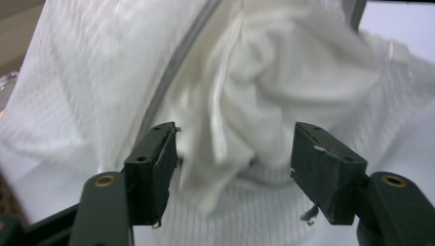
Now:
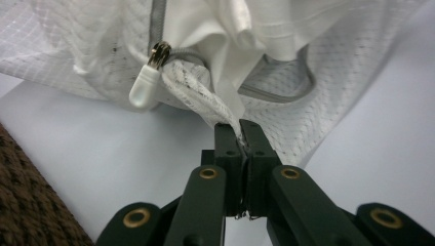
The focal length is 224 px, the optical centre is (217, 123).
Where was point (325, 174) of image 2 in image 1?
out of view
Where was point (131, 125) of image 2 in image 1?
hidden
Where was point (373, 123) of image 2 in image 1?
hidden
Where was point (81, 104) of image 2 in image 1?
hidden
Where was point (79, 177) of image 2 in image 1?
out of view
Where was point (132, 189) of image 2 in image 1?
out of view
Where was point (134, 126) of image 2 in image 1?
hidden
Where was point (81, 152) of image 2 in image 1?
hidden
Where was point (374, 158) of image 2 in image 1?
out of view
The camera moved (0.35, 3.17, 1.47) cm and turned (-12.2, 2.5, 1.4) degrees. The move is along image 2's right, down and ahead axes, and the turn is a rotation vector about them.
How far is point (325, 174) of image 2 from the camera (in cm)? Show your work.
Match in image 1: out of view, so can't triangulate
Depth ≈ 15.1 cm
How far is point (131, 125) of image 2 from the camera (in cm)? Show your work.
Match in image 1: hidden, so can't triangulate
Depth ≈ 19.3 cm
